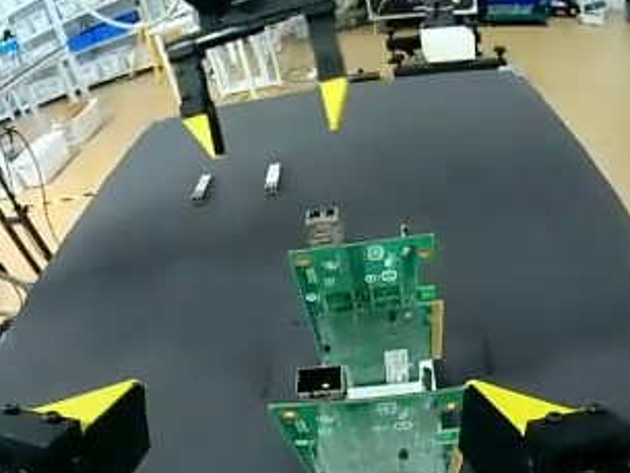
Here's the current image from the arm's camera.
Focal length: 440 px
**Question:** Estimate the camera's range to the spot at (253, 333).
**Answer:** Roughly 351 millimeters.

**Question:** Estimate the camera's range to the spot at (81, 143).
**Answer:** Roughly 3097 millimeters.

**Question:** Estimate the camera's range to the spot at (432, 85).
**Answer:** Roughly 644 millimeters.

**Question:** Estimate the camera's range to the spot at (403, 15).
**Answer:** Roughly 3016 millimeters.

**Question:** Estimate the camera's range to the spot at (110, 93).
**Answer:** Roughly 4081 millimeters.

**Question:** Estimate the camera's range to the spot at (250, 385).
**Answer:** Roughly 311 millimeters.

